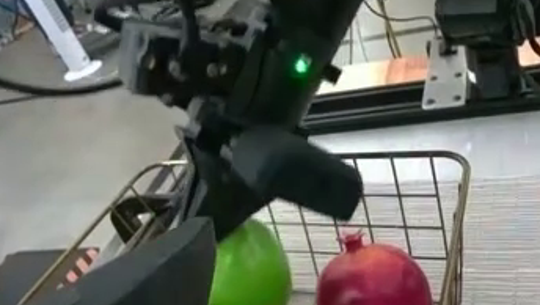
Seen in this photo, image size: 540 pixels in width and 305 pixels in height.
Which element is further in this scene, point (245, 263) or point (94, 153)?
point (94, 153)

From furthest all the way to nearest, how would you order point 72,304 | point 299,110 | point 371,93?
point 371,93 > point 299,110 > point 72,304

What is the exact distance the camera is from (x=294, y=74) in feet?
0.916

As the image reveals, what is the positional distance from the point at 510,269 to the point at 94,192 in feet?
7.741

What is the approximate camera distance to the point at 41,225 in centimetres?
244.1

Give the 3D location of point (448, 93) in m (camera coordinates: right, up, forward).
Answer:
(0.206, 0.068, 0.566)

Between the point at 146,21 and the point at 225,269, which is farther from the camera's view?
the point at 225,269

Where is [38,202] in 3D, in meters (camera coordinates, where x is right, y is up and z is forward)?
(-1.111, -0.240, 2.627)

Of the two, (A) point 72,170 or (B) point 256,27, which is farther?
(A) point 72,170

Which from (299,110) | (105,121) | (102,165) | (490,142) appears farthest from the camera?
(105,121)

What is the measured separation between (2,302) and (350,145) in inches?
72.45

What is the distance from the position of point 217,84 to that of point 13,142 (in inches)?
135.85

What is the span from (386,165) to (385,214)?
2.89 inches

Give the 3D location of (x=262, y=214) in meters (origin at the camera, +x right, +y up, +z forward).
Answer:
(-0.006, -0.065, 0.539)

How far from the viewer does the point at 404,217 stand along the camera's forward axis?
418 millimetres

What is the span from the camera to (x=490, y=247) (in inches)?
15.62

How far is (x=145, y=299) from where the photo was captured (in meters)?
0.079

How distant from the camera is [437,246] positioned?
0.419 m

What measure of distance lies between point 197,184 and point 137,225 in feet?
1.010

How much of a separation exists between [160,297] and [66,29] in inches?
162.26

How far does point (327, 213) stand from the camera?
0.803 feet

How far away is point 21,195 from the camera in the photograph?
2753mm

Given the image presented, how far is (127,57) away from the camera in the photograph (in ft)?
0.867
